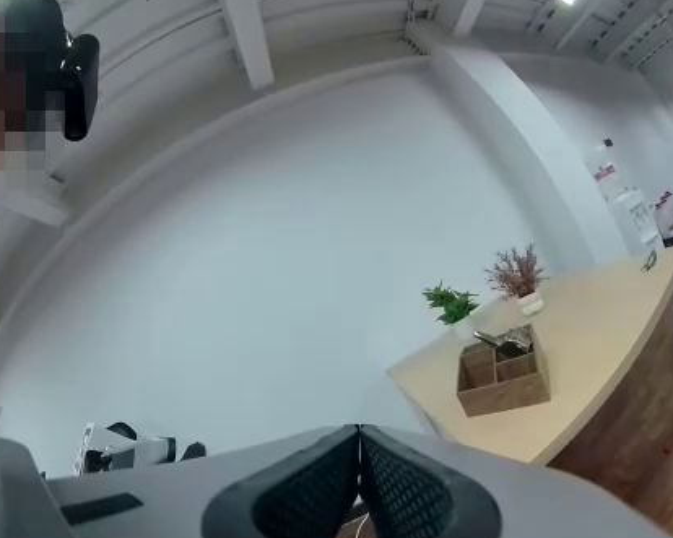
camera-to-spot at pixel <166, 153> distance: 1.40 metres
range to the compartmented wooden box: 0.39 metres
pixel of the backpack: Not visible
